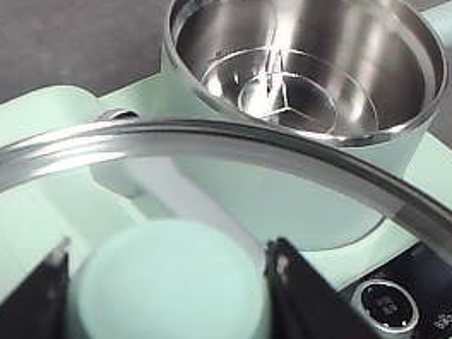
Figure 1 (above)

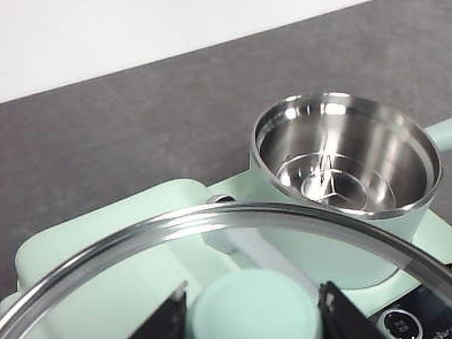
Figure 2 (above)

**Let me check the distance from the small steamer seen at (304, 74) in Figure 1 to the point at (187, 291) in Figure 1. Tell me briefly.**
Roughly 15.4 in in a straight line.

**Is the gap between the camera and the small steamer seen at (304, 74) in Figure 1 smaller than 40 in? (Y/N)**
Y

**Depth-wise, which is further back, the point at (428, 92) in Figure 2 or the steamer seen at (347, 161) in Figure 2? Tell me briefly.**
The point at (428, 92) in Figure 2.

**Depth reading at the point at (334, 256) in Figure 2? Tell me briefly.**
I'd estimate 15.4 in.

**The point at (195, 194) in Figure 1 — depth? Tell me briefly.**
The depth is 15.1 in.

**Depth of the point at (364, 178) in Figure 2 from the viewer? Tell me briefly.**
Around 18.7 in.

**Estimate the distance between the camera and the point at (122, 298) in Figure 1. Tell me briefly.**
Maybe 4.2 in.

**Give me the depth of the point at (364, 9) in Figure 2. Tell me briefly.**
37.8 in from the camera.

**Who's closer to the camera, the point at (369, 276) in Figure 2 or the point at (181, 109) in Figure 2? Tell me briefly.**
Pretty sure it's the point at (369, 276) in Figure 2.

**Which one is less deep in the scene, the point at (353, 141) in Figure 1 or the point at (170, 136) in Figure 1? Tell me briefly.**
The point at (170, 136) in Figure 1 sits closer.

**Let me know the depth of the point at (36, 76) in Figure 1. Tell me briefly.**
Approximately 23.0 in.

